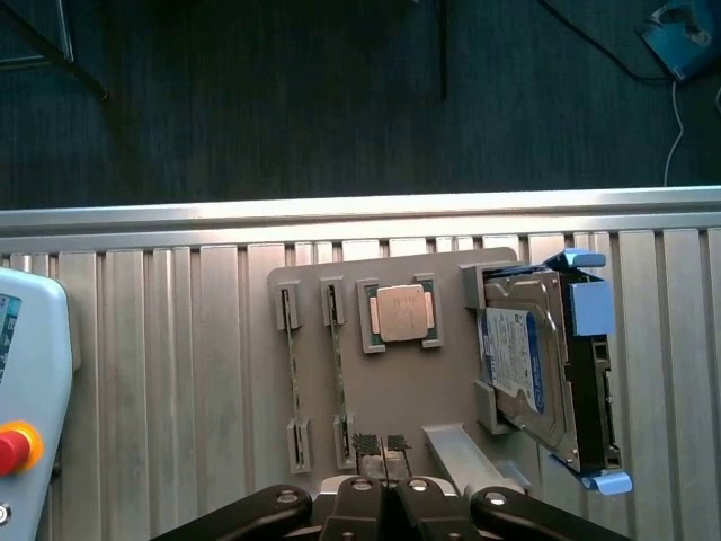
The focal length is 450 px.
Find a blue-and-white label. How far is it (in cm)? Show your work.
Location: (507, 331)
Edge pixels: (505, 308), (514, 396)
Apparent size = sqrt((514 - 505)^2 + (396 - 308)^2) = 88 px
Actual size: about 5.8 cm
Depth = focal length * actual size / apparent size = 450 * 5.8 / 88 = 29.7 cm
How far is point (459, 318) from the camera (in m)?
0.368
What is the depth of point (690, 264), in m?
0.384
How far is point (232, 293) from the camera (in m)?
0.374
